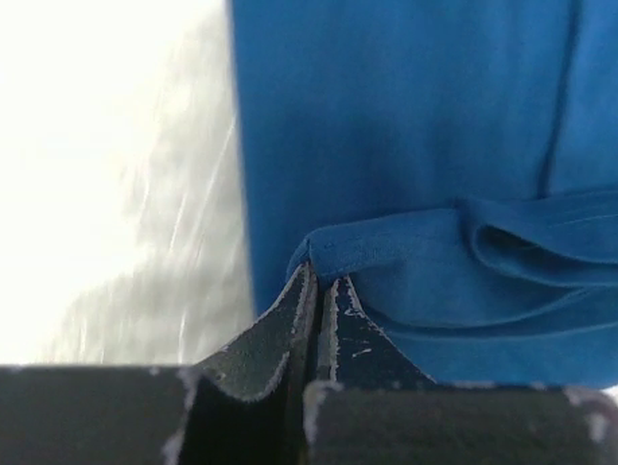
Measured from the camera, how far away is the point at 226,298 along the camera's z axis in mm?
192

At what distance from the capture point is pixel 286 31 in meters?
0.176

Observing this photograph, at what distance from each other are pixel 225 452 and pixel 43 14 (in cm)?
15.6

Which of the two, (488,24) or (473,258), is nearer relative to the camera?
(473,258)

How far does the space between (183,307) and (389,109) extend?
102 mm

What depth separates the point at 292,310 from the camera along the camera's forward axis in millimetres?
108

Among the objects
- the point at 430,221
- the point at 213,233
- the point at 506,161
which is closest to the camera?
the point at 430,221

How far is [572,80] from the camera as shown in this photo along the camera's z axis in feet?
0.684

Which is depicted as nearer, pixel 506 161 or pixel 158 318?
pixel 158 318

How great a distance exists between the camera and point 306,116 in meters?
0.185

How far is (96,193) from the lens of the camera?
17.3cm

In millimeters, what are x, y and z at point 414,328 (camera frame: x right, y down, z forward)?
(35, 32, 176)

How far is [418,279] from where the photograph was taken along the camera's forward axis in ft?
0.539

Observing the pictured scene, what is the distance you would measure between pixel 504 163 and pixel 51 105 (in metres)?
0.164

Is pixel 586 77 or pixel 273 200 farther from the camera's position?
pixel 586 77

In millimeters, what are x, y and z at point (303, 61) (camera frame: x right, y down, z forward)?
(-2, -59, 180)

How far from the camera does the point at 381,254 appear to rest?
6.13 inches

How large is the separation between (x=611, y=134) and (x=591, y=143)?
12 millimetres

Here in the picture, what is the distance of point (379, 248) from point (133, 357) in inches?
3.75

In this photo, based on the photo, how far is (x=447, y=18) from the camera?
0.190 metres

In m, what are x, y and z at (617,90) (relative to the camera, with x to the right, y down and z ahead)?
(0.133, -0.061, 0.215)

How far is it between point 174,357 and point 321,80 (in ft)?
0.363

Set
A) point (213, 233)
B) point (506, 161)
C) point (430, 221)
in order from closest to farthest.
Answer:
point (430, 221) → point (213, 233) → point (506, 161)
